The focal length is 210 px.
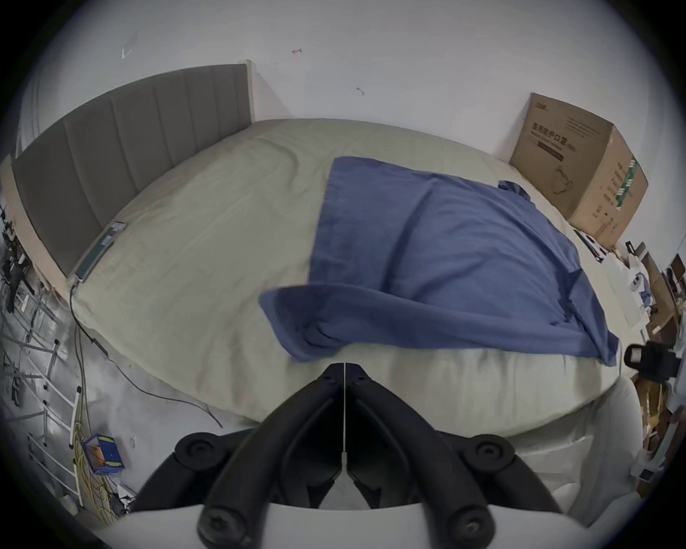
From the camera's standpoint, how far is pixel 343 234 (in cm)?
27.0

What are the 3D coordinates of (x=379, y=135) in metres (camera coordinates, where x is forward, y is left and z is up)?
(0.681, -0.137, 0.535)

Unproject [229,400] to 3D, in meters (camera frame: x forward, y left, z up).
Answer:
(0.139, 0.096, -0.106)

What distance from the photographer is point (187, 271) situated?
0.220 meters

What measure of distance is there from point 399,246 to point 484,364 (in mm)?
173

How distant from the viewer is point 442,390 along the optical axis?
152 mm

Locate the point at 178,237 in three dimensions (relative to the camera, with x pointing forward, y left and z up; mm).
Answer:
(261, 258, 57)

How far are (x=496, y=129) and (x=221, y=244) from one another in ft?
4.446

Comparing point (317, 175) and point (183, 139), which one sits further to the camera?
point (183, 139)

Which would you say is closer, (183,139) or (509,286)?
(509,286)

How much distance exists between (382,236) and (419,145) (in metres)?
0.614

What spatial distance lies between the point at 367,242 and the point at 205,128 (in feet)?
2.761

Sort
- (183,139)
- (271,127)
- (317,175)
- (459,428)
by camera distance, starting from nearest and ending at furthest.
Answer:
(459,428) < (317,175) < (183,139) < (271,127)

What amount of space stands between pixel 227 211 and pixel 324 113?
37.12 inches

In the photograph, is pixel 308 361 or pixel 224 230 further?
pixel 224 230

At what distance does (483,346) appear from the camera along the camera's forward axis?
169 mm

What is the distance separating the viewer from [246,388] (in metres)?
0.148

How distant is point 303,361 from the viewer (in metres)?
0.170

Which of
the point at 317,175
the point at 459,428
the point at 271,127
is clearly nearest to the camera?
the point at 459,428

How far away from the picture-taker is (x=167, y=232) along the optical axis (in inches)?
10.64

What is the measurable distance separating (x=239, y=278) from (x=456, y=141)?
48.15 inches

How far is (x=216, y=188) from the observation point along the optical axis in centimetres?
35.9

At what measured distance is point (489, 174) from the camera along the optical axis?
0.569 metres
